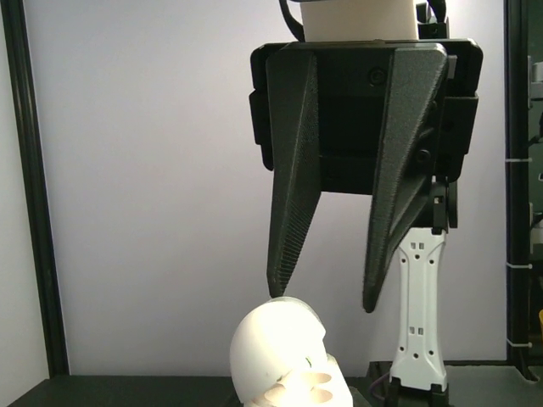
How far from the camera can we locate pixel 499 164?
70.2 centimetres

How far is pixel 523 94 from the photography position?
0.657 metres

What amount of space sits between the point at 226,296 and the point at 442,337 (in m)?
0.471

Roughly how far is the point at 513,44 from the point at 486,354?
620 mm

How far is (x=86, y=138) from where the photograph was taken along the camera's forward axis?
0.835 meters

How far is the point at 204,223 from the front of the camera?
0.812 meters

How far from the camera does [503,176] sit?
0.702m

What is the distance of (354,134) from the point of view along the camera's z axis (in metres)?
0.161

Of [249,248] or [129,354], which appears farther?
[129,354]

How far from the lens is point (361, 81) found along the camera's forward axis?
0.145 metres

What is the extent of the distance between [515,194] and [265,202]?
0.494 metres

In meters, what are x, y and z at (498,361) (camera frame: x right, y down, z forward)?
(0.472, 0.330, 0.729)

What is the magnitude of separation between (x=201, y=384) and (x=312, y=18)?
2.550ft

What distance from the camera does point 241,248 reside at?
80.3cm

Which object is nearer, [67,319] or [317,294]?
[317,294]

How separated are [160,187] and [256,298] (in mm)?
319

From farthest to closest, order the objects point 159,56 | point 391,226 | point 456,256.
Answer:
point 159,56 > point 456,256 > point 391,226

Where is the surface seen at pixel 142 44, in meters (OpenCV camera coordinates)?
(-0.269, -0.335, 0.795)

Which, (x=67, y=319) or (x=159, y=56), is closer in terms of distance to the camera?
(x=159, y=56)

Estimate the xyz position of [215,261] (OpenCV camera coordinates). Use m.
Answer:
(-0.122, 0.127, 0.815)

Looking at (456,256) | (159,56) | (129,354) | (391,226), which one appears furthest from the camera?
(129,354)

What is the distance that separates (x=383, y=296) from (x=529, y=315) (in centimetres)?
28.7

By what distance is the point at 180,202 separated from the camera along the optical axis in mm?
816
